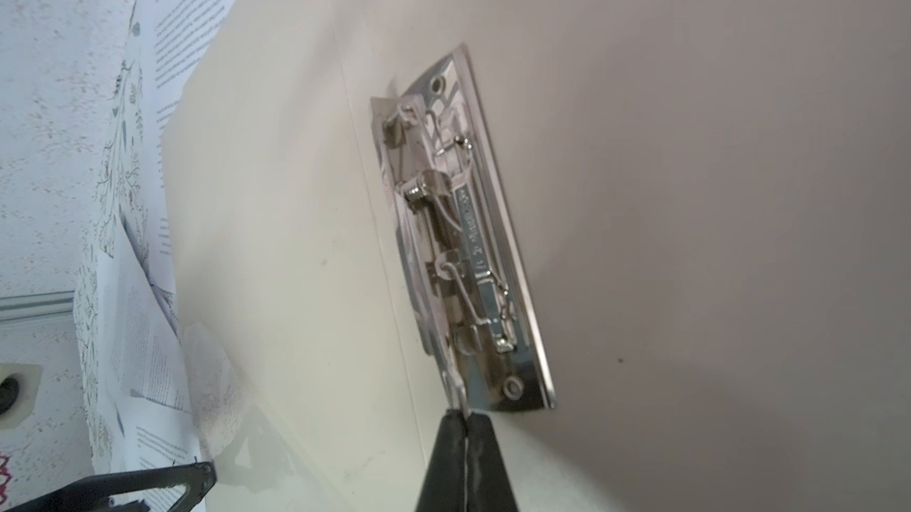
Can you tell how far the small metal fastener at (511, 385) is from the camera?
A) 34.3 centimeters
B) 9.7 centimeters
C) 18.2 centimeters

B) 9.7 centimeters

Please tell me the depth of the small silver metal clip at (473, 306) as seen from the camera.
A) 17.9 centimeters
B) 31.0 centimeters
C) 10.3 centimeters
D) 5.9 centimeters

C) 10.3 centimeters

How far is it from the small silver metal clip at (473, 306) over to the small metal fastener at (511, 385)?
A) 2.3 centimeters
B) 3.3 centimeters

A) 2.3 centimeters

